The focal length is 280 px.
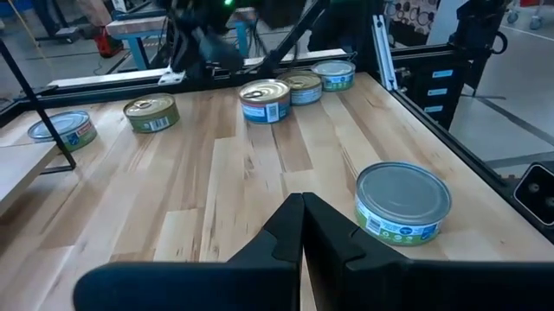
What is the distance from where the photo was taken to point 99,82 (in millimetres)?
626

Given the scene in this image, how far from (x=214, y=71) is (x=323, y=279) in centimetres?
58.3

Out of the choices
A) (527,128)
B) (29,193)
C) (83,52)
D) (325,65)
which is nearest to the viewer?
(29,193)

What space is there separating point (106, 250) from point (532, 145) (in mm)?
2277

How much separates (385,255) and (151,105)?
1.588ft

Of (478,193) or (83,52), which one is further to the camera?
(83,52)

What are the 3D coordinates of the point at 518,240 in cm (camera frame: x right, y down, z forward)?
(21.4, 7.4, 24.8)

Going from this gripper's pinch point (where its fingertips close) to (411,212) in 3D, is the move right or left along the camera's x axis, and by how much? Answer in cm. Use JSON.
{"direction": "right", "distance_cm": 10.5}

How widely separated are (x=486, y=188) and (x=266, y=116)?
0.988ft

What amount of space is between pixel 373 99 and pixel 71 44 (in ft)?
17.838

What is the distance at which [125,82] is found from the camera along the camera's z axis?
2.006 ft

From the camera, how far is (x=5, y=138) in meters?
0.471

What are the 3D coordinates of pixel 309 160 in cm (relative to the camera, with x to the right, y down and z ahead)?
(3.9, 0.3, 36.5)

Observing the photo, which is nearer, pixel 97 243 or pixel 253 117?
pixel 97 243

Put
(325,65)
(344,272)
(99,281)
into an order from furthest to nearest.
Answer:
(325,65) → (344,272) → (99,281)

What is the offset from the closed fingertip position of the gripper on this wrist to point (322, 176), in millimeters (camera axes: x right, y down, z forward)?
(42, 3, 228)

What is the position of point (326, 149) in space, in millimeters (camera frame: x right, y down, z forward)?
(65, -11, 382)

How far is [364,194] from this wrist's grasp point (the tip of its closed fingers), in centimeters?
17.2

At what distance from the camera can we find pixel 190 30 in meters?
0.365

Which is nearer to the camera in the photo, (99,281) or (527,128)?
(99,281)

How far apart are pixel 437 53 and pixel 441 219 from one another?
1.640 ft

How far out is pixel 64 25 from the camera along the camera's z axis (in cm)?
436.3

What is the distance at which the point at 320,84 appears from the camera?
500 mm

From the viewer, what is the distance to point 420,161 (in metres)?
0.344

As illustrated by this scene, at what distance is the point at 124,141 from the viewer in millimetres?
442

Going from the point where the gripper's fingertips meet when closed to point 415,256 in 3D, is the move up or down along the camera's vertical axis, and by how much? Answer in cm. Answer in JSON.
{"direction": "down", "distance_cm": 6.7}

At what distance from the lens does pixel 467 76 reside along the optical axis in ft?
2.058
